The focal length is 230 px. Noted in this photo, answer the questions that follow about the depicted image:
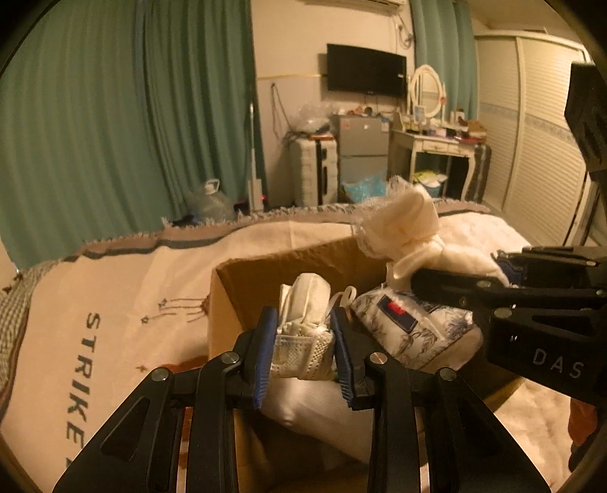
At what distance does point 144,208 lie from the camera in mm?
1388

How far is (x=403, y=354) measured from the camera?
5.73 inches

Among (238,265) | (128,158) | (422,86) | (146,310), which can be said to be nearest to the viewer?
(238,265)

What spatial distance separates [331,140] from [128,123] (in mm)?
1449

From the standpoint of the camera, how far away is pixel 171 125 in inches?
59.30

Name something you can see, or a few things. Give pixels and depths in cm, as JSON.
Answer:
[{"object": "open cardboard box", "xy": [243, 281], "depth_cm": 20.1}, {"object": "blue-patterned white packet", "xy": [414, 330], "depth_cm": 15.1}]

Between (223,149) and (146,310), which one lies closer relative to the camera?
(146,310)

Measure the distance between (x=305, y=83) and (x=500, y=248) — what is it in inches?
71.81

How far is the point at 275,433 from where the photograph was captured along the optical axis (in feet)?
0.55

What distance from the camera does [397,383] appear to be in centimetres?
6.2

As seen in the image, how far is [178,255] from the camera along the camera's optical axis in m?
0.37

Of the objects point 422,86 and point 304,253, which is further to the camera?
point 422,86

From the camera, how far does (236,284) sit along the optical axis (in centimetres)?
20.1

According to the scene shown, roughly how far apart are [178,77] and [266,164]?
3.707ft

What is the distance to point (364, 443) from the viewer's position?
10.2 centimetres

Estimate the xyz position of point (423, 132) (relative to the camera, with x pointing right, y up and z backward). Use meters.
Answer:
(0.997, 0.990, -1.513)

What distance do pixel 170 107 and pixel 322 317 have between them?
2107mm

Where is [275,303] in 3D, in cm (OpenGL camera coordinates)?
(-2.5, -4.8, -22.9)
